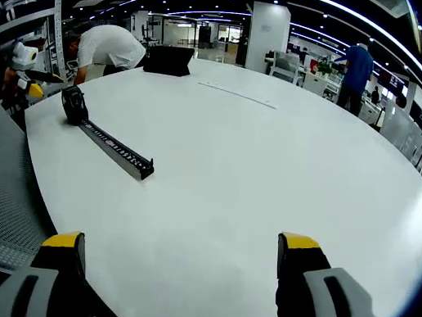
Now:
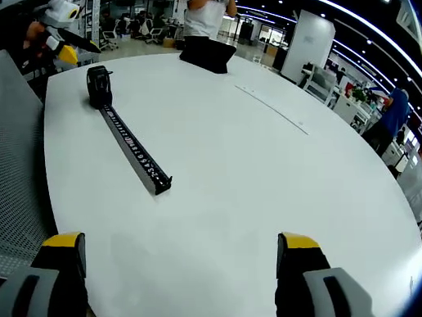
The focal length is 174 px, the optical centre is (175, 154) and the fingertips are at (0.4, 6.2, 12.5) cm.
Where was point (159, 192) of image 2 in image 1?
[144, 177]
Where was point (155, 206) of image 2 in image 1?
[142, 189]
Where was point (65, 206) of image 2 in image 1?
[60, 208]
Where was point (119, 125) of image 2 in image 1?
[99, 133]
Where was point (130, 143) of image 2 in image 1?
[111, 144]
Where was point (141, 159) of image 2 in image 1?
[123, 154]
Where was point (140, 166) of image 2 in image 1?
[123, 160]
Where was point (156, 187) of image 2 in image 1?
[141, 173]
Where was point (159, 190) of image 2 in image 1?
[143, 175]
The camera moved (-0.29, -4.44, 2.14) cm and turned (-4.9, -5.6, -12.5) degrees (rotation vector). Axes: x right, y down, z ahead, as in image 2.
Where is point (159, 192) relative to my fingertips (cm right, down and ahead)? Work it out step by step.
In image 1: (144, 177)
Lens distortion: small
Without the rotation = (144, 177) rotated by (4.9, 5.6, 12.5) degrees = (159, 157)
Parallax in y = 157 − 192 = -35 px
Pixels from centre = 157 − 154 = 3 px
Depth = (focal length × move down − pixels from centre × move ahead) ÷ parallax = (174 × (-4.44) − 3 × 2.14) ÷ (-35) = (-772.56 − 6.42) ÷ (-35) = -778.98 ÷ (-35) = 22.3 cm
Right of the camera = (x − centre x) × depth ÷ focal length = (159 − 175) × 22.3 ÷ 174 = -2.1 cm
Down from the camera = (y − centre y) × depth ÷ focal length = (192 − 154) × 22.3 ÷ 174 = 4.9 cm
Offset = (right, down, depth) − fingertips = (-2.1, 4.9, 22.3) − (0.4, 6.2, 12.5) = (-2.5, -1.3, 9.8) cm
Is that point where the fingertips would close? no
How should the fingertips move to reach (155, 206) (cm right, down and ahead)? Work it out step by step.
In image 1: (142, 189)
Lens distortion: small
Without the rotation = (142, 189) rotated by (4.9, 5.6, 12.5) degrees = (155, 168)
Parallax in y = 168 − 206 = -38 px
Pixels from centre = 168 − 154 = 14 px
Depth = (focal length × move down − pixels from centre × move ahead) ÷ parallax = (174 × (-4.44) − 14 × 2.14) ÷ (-38) = (-772.56 − 29.96) ÷ (-38) = -802.52 ÷ (-38) = 21.1 cm
Right of the camera ≈ -2.5 cm
Down from the camera ≈ 6.5 cm
Offset = (right, down, depth) − fingertips = (-2.5, 6.5, 21.1) − (0.4, 6.2, 12.5) = (-2.9, 0.3, 8.6) cm
Is that point where the fingertips would close? no
